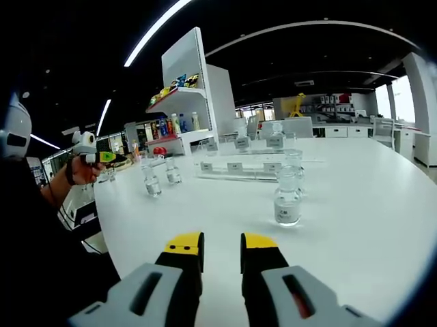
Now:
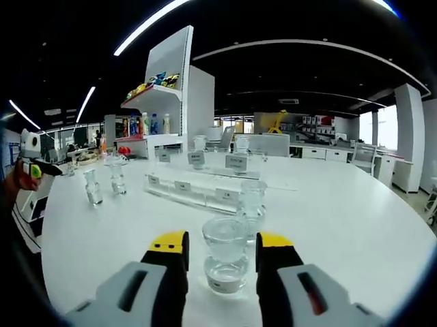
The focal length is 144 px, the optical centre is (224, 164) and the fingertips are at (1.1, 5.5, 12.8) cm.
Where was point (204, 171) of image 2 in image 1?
[249, 153]
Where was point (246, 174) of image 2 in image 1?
[284, 150]
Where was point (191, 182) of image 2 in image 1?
[242, 162]
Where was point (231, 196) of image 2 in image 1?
[275, 167]
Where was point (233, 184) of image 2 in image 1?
[276, 158]
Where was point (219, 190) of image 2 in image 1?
[266, 164]
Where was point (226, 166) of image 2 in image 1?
[267, 146]
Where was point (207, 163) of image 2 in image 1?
[251, 145]
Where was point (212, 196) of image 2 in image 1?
[260, 170]
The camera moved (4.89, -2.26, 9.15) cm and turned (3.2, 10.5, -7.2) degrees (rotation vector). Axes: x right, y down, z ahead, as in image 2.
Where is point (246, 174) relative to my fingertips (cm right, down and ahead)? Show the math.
Same point in image 1: (284, 150)
Lens distortion: too large to triangulate
Depth ≈ 30.9 cm
Right of the camera ≈ 4.9 cm
Down from the camera ≈ 2.3 cm
From the fingertips = (right, down, depth) − fingertips = (4.9, 2.3, 30.9) − (1.1, 5.5, 12.8) = (3.8, -3.2, 18.1) cm
Between the fingers? no
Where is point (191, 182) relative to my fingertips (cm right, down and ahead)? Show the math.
Same point in image 1: (242, 162)
Lens distortion: small
With the camera's turn undone = (242, 162) rotated by (-3.2, -10.5, 7.2) degrees = (215, 171)
Shift in x = 215 − 191 = 24 px
Pixels from centre = 215 − 224 = -9 px
Depth = (focal length × move right − pixels from centre × move ahead) ÷ shift = (144 × 4.89 − (-9) × 9.15) ÷ 24 = (704.16 − (-82.35)) ÷ 24 = 786.51 ÷ 24 = 32.8 cm
Right of the camera ≈ -7.6 cm
Down from the camera ≈ 4.4 cm
From the fingertips = (right, down, depth) − fingertips = (-7.6, 4.4, 32.8) − (1.1, 5.5, 12.8) = (-8.7, -1.1, 20.0) cm
Between the fingers? no
